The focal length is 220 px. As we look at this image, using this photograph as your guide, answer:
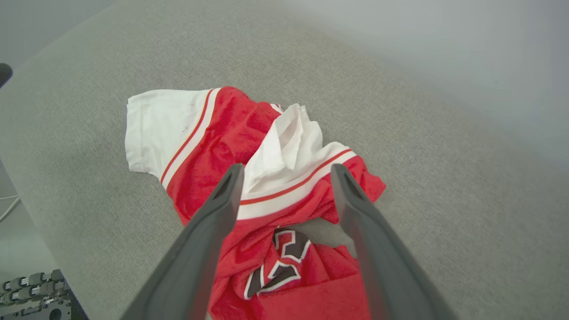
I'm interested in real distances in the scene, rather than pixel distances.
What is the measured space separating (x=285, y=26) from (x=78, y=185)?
1.281ft

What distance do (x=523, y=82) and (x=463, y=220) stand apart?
31.2 cm

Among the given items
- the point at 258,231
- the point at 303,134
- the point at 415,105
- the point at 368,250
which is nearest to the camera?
the point at 368,250

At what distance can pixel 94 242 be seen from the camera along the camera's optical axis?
0.798 feet

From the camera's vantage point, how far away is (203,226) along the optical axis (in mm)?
75

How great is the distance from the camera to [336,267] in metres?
0.180

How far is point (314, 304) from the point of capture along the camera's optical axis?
0.515ft

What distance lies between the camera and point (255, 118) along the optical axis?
235 mm

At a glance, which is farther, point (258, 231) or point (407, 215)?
point (407, 215)

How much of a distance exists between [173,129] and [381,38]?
46.8 centimetres

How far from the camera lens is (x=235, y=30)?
36.5 centimetres

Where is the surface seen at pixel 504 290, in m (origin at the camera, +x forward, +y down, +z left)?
(0.204, 0.134, -0.224)

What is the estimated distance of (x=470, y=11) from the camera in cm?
33.4

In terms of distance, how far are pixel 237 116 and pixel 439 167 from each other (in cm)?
25.2

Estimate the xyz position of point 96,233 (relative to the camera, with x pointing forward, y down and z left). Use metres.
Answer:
(0.246, 0.088, 0.219)

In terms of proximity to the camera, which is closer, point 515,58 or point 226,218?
point 226,218

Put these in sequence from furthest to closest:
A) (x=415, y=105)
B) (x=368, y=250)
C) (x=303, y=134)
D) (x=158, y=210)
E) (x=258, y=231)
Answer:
(x=415, y=105) > (x=158, y=210) > (x=303, y=134) > (x=258, y=231) > (x=368, y=250)

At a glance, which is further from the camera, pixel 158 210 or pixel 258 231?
pixel 158 210

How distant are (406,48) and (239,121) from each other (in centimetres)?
41.4

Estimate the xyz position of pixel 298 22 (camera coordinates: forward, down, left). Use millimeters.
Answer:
(385, -244, -27)

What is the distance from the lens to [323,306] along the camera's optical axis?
0.156 m

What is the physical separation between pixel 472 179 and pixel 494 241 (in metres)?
0.071

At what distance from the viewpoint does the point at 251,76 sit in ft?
1.036
